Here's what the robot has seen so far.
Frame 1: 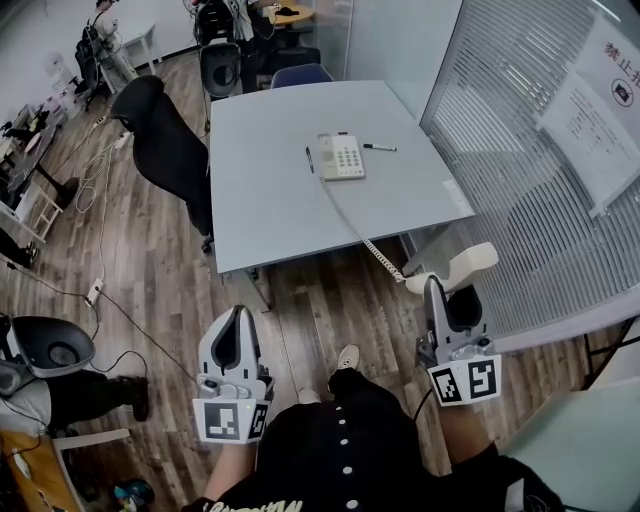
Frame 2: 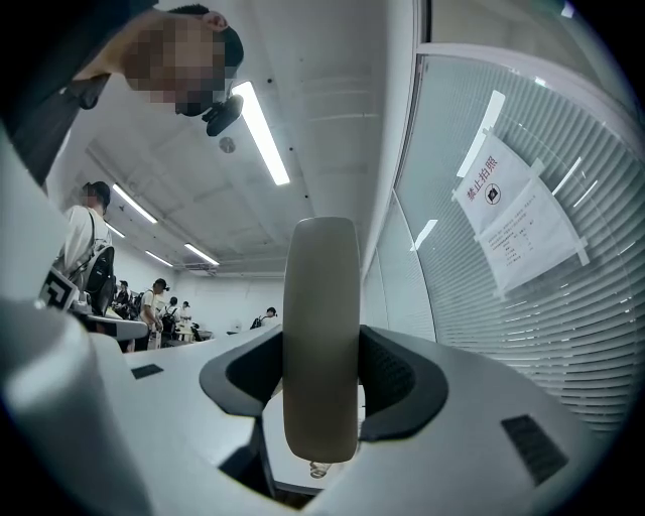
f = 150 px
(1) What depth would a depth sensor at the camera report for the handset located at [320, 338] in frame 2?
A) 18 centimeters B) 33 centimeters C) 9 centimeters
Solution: C
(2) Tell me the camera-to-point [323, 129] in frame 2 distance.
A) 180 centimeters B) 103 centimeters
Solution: A
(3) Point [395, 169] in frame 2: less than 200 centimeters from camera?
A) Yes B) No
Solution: A
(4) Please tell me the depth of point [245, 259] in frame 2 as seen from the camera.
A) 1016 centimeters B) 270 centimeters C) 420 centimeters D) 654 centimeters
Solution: C
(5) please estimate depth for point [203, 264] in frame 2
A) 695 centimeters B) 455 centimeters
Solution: B
